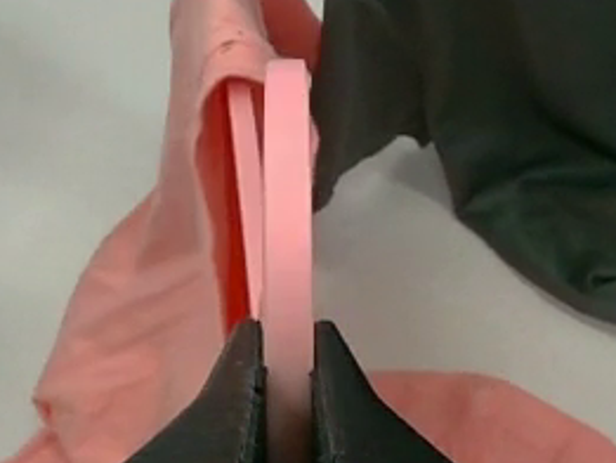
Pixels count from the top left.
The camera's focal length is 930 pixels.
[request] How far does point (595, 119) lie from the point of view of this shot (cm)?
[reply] 56.3
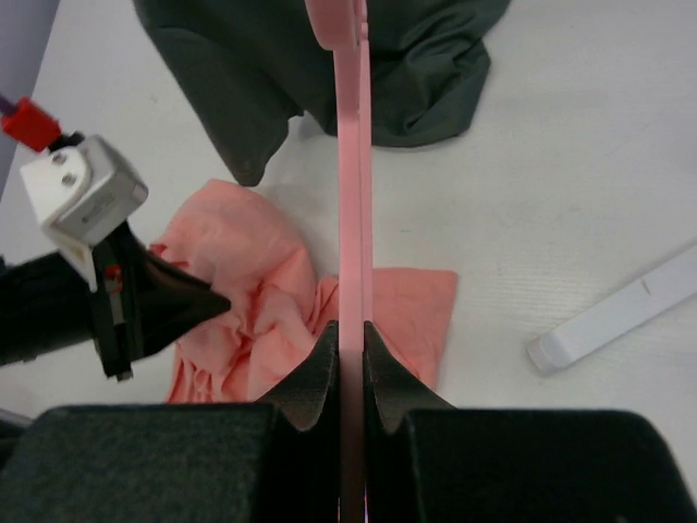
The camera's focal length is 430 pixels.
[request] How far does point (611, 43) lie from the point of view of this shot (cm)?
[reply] 38.8
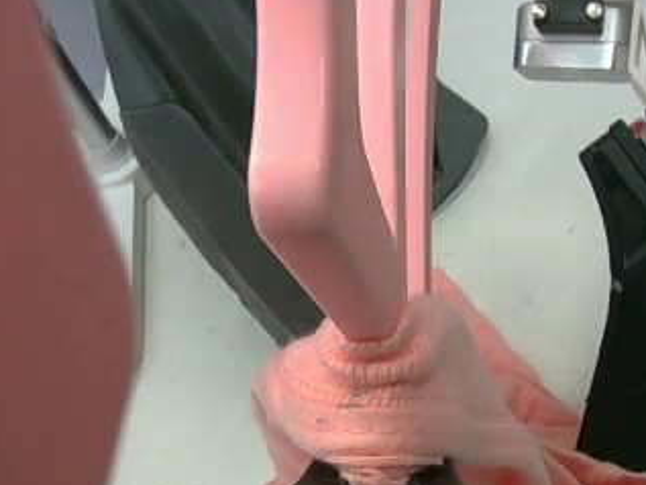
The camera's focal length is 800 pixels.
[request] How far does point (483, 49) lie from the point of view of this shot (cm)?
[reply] 63.7
